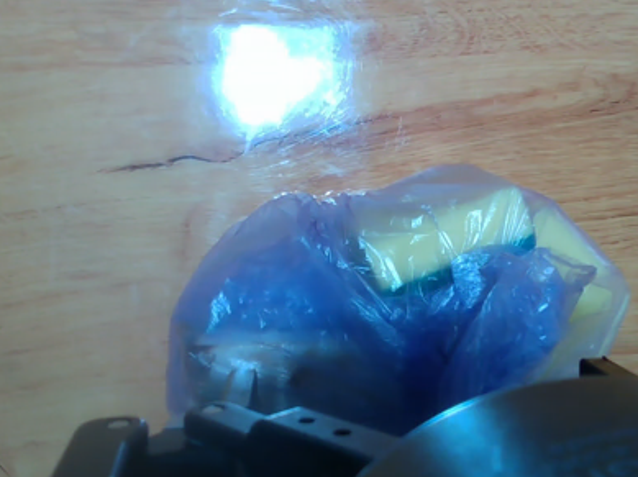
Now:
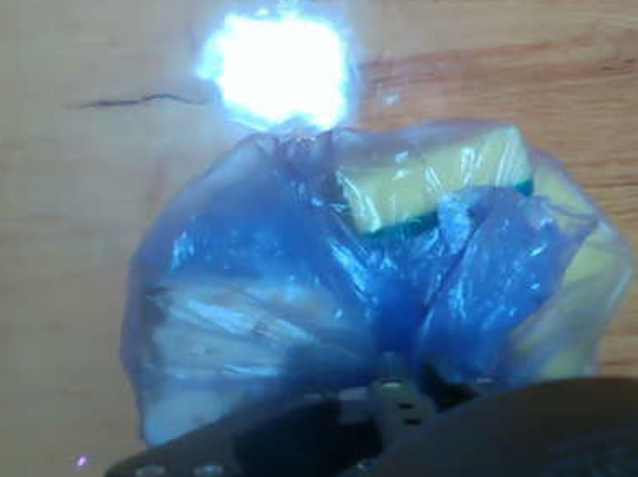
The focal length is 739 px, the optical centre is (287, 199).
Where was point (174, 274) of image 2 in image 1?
[214, 332]
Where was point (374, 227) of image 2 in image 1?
[395, 285]
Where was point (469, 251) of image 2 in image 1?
[484, 311]
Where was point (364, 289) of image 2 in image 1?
[390, 342]
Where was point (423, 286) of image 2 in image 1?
[442, 336]
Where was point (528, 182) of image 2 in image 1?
[531, 237]
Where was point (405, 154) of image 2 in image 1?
[420, 220]
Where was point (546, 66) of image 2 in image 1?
[539, 111]
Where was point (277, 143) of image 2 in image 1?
[300, 205]
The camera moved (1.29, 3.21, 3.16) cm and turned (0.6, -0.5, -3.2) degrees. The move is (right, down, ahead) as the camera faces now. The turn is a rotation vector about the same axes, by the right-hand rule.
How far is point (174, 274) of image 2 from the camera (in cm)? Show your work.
In image 1: (214, 332)
Lens distortion: small
Without the rotation = (214, 332) rotated by (-0.6, 0.5, 3.2) degrees = (213, 336)
Shift in y = 336 - 274 = 62 px
Pixels from centre = 336 - 199 = 137 px
Depth = (focal length · move down - pixels from centre · move ahead) / shift = (739 · 3.21 - 137 · 3.16) / 62 = (2372.19 - 432.92) / 62 = 1939.27 / 62 = 31.3 cm
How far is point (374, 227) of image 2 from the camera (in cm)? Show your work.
In image 1: (395, 285)
Lens distortion: small
Without the rotation = (395, 285) rotated by (-0.6, 0.5, 3.2) degrees = (397, 299)
Shift in y = 299 - 227 = 72 px
Pixels from centre = 299 - 199 = 100 px
Depth = (focal length · move down - pixels from centre · move ahead) / shift = (739 · 3.21 - 100 · 3.16) / 72 = (2372.19 - 316) / 72 = 2056.19 / 72 = 28.6 cm
